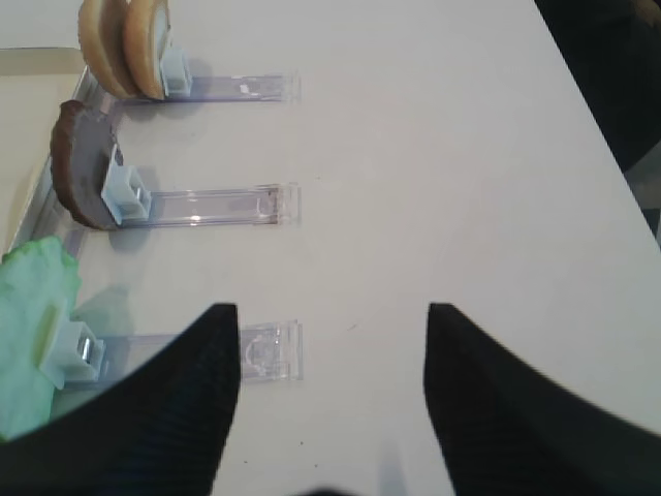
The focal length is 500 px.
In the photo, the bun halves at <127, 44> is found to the left of the gripper.
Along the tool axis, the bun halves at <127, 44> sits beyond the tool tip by 34.0 cm.
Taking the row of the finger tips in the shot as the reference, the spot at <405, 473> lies below it.
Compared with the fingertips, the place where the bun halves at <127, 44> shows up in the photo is higher.
